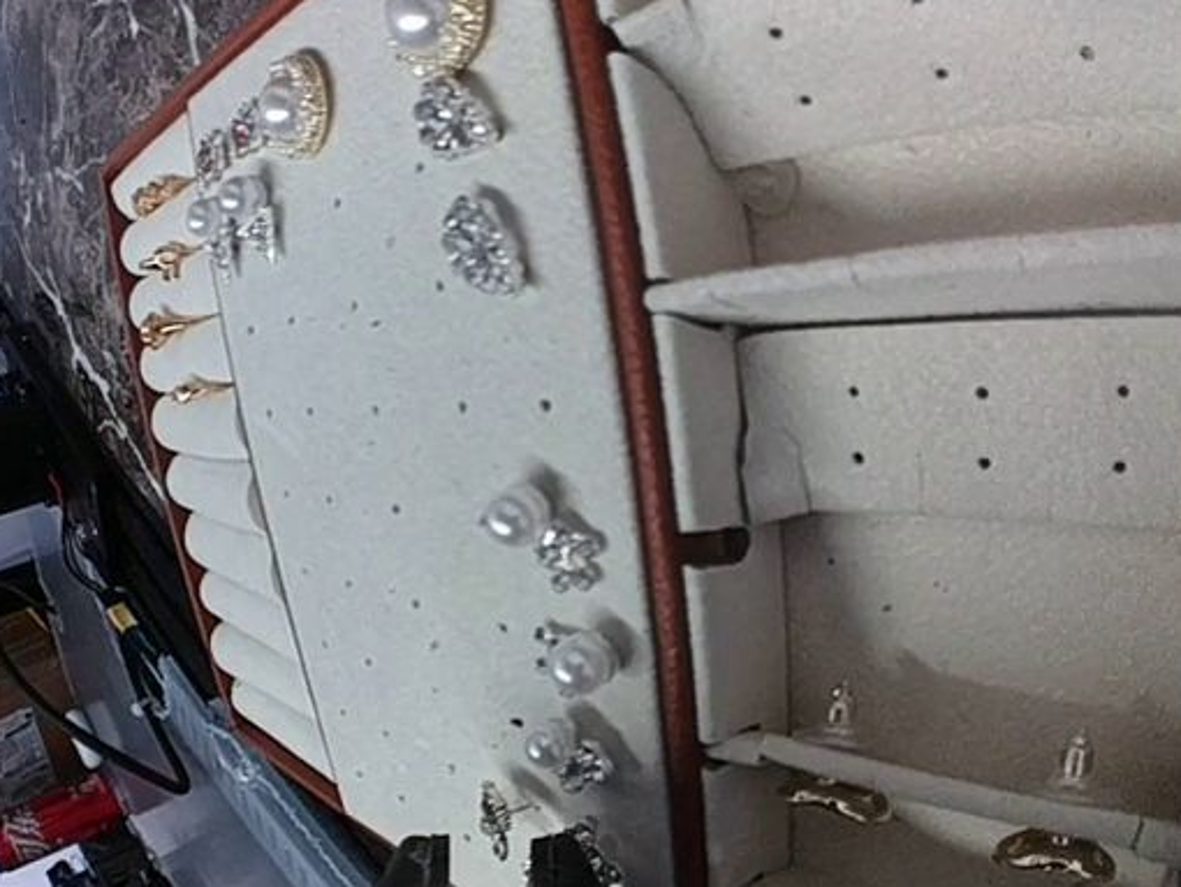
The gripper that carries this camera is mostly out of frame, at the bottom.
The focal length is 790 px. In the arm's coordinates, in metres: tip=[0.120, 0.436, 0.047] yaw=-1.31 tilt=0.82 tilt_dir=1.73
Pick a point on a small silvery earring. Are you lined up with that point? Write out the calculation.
Small silvery earring: at (503, 818)
Spot straight below the gripper: (549, 824)
Offset right in the image ≈ -0.005 m
Offset up in the image ≈ -0.001 m
Image right, in the arm's axes = (cos(yaw), sin(yaw)) = (cos(-1.31), sin(-1.31)) = (0.258, -0.966)
Image up, in the arm's axes = (-sin(yaw), cos(yaw)) = (0.966, 0.258)
Move = offset right · image right + offset up · image up = -0.005 · (0.258, -0.966) + (-0.001) · (0.966, 0.258) = (-0.002, 0.005) m
Goal = tip + move = (0.120, 0.436) + (-0.002, 0.005) = (0.118, 0.441) m
Distance to move = √((-0.002)² + 0.005²) = 0.005 m
Lined up (within 0.02 m)? 0.005 < 0.02, so yes
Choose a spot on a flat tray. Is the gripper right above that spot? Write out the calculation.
Flat tray: at (394, 420)
Spot straight below the gripper: (549, 824)
Offset right in the image ≈ -0.030 m
Offset up in the image ≈ 0.050 m
Image right, in the arm's axes = (cos(yaw), sin(yaw)) = (cos(-1.31), sin(-1.31)) = (0.258, -0.966)
Image up, in the arm's axes = (-sin(yaw), cos(yaw)) = (0.966, 0.258)
Move = offset right · image right + offset up · image up = -0.030 · (0.258, -0.966) + 0.050 · (0.966, 0.258) = (0.041, 0.042) m
Goal = tip + move = (0.120, 0.436) + (0.041, 0.042) = (0.161, 0.478) m
Distance to move = √(0.041² + 0.042²) = 0.059 m
Lined up (within 0.02 m)? 0.059 ≥ 0.02, so no
